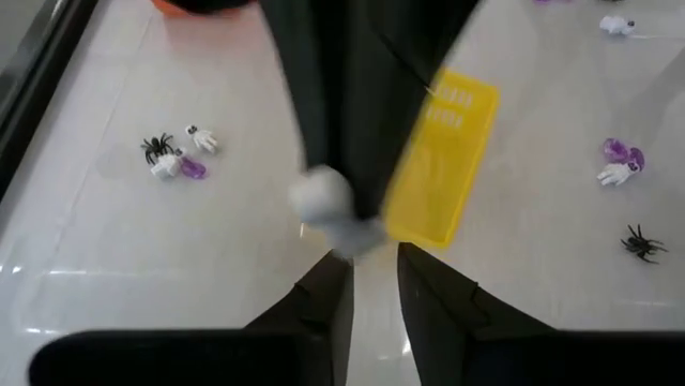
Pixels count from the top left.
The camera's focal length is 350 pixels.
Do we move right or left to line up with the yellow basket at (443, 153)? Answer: right
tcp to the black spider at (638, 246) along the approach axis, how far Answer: approx. 16.1 centimeters
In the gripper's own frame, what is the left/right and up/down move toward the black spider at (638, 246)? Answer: right: 23.6 centimeters and down: 8.2 centimeters
